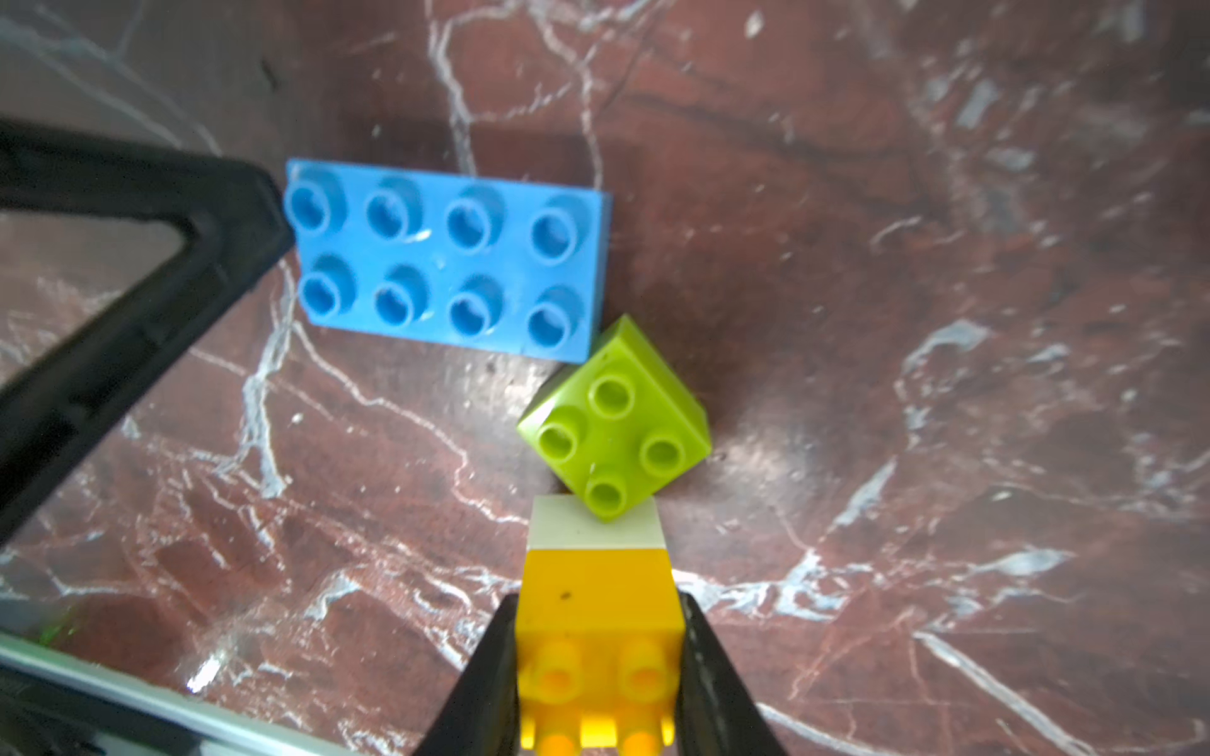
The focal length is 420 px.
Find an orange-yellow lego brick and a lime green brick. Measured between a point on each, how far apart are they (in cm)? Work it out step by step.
Orange-yellow lego brick: at (599, 612), depth ≈ 8.1 cm
Lime green brick: at (611, 423), depth ≈ 9.2 cm
Difference across the image ≈ 3.3 cm
Depth difference = 9.2 − 8.1 = 1.1 cm
Total distance = √(difference across the image² + depth difference²) = √(3.3² + 1.1²) = 3.5 cm
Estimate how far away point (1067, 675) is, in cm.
11.9
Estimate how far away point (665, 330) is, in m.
0.10
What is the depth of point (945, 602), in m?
0.12
